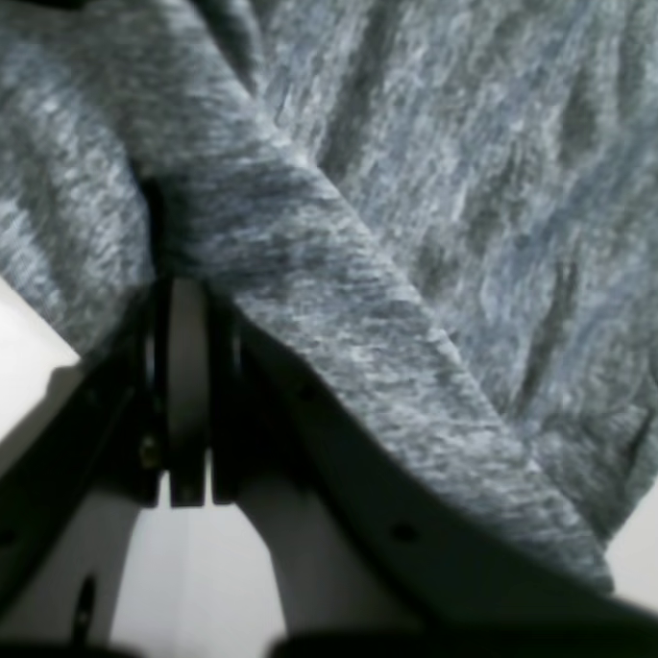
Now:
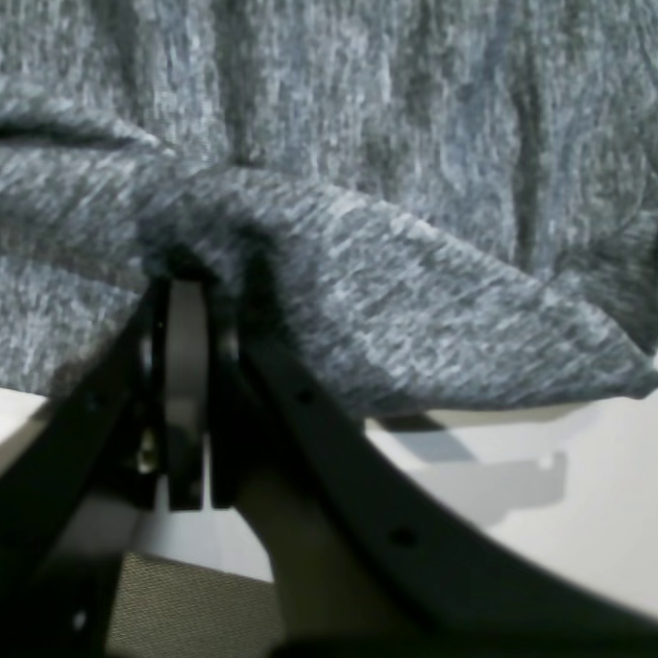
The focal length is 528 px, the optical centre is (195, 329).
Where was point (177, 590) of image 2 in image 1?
out of view
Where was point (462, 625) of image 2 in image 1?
on the gripper
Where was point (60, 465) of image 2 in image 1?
on the gripper
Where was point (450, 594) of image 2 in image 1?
on the gripper
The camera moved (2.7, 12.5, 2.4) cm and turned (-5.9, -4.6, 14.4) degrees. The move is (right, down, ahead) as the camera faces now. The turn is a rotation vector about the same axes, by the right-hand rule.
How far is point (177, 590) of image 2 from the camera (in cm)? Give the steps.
Same point in image 1: out of view, so can't triangulate
Estimated depth: about 92.8 cm
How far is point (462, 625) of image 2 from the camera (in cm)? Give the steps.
Same point in image 1: it moves with the camera, so can't triangulate
Estimated depth: about 4.6 cm
